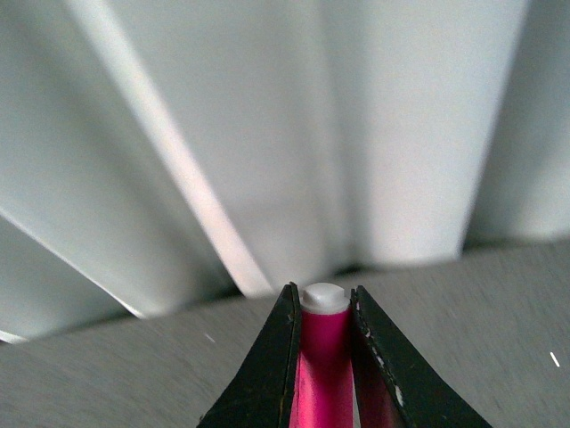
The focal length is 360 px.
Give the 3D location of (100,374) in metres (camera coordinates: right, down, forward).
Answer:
(-0.201, 0.169, 0.381)

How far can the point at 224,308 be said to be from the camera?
40.0 cm

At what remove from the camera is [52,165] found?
9.80 inches

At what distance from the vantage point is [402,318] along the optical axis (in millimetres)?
345

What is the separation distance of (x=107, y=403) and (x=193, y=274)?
15.4 centimetres

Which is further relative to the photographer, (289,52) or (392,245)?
(392,245)

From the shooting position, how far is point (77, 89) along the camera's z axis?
0.778ft

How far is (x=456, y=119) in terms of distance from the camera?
23.8 cm

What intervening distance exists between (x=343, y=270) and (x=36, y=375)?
369 millimetres

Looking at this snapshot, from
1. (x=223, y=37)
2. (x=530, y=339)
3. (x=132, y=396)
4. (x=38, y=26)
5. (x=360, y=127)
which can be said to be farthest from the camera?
(x=132, y=396)

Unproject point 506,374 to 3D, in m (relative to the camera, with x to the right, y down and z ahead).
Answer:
(0.186, 0.131, 0.296)

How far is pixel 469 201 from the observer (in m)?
0.308

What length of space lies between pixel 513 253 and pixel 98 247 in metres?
0.403

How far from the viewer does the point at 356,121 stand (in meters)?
0.267

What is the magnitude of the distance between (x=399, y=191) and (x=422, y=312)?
0.128 m

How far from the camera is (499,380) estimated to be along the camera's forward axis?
29.4 centimetres

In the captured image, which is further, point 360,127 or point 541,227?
point 541,227

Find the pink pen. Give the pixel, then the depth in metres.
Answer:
(322, 352), 0.087 metres
